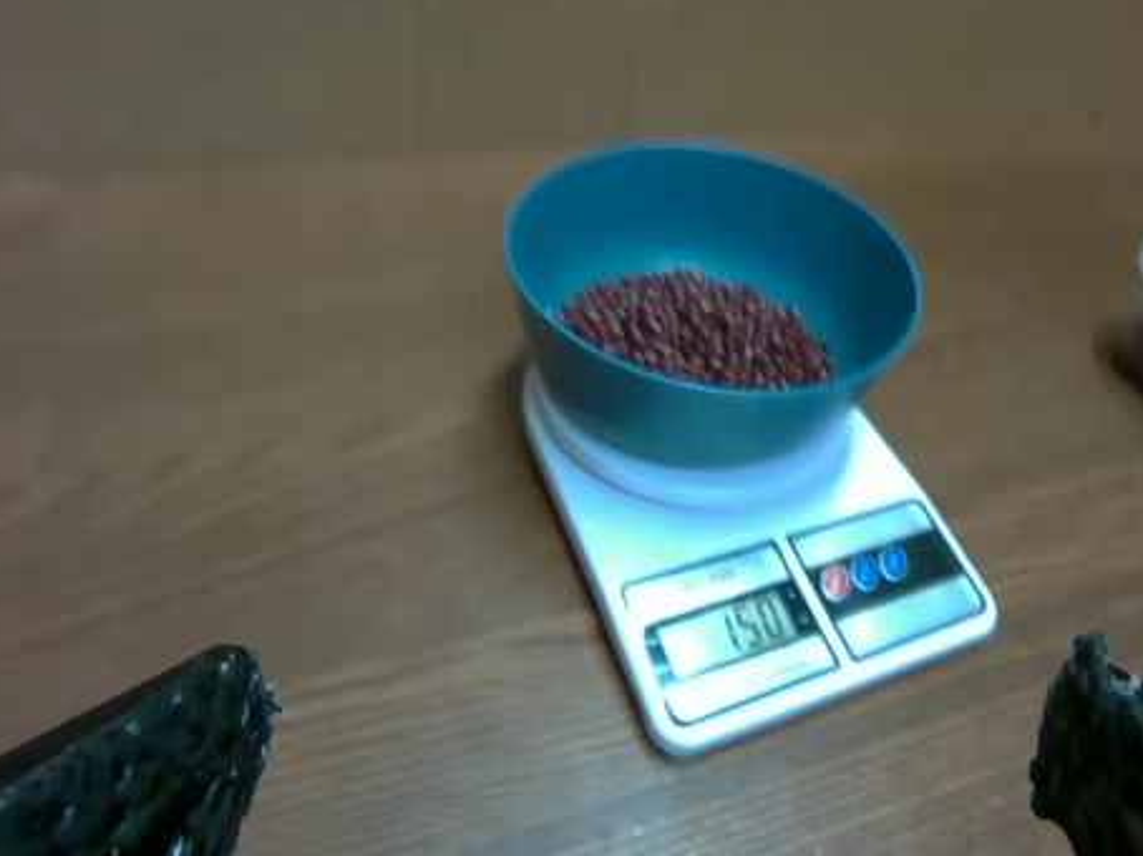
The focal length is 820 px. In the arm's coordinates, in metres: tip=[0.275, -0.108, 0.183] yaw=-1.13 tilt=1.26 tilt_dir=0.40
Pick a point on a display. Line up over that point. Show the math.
Display: at (733, 630)
Going straight down, the gripper lands: below the picture
Error right in the picture ≈ 0.051 m
Error up in the picture ≈ 0.116 m
Picture right, in the arm's axes = (cos(yaw), sin(yaw)) = (cos(-1.13), sin(-1.13)) = (0.427, -0.904)
Picture up, in the arm's axes = (-sin(yaw), cos(yaw)) = (0.904, 0.427)
Move = error right × picture right + error up × picture up = 0.051 × (0.427, -0.904) + 0.116 × (0.904, 0.427) = (0.127, 0.003) m
Goal = tip + move = (0.275, -0.108) + (0.127, 0.003) = (0.402, -0.105) m
Length of the move = √(0.127² + 0.003²) = 0.127 m
Lined up to begin with (within 0.02 m)? 0.127 ≥ 0.02, so no
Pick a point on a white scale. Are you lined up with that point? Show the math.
White scale: at (784, 580)
Going straight down, the gripper lands: below the picture
Error right in the picture ≈ 0.072 m
Error up in the picture ≈ 0.138 m
Picture right, in the arm's axes = (cos(yaw), sin(yaw)) = (cos(-1.13), sin(-1.13)) = (0.427, -0.904)
Picture up, in the arm's axes = (-sin(yaw), cos(yaw)) = (0.904, 0.427)
Move = error right × picture right + error up × picture up = 0.072 × (0.427, -0.904) + 0.138 × (0.904, 0.427) = (0.155, -0.006) m
Goal = tip + move = (0.275, -0.108) + (0.155, -0.006) = (0.430, -0.114) m
Length of the move = √(0.155² + (-0.006)²) = 0.155 m
Lined up (within 0.02 m)? 0.155 ≥ 0.02, so no
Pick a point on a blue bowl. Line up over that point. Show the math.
Blue bowl: at (645, 210)
Going straight down, the gripper lands: below the picture
Error right in the picture ≈ 0.006 m
Error up in the picture ≈ 0.303 m
Picture right, in the arm's axes = (cos(yaw), sin(yaw)) = (cos(-1.13), sin(-1.13)) = (0.427, -0.904)
Picture up, in the arm's axes = (-sin(yaw), cos(yaw)) = (0.904, 0.427)
Move = error right × picture right + error up × picture up = 0.006 × (0.427, -0.904) + 0.303 × (0.904, 0.427) = (0.276, 0.124) m
Goal = tip + move = (0.275, -0.108) + (0.276, 0.124) = (0.551, 0.016) m
Length of the move = √(0.276² + 0.124²) = 0.303 m
Lined up to begin with (within 0.02 m)? 0.303 ≥ 0.02, so no
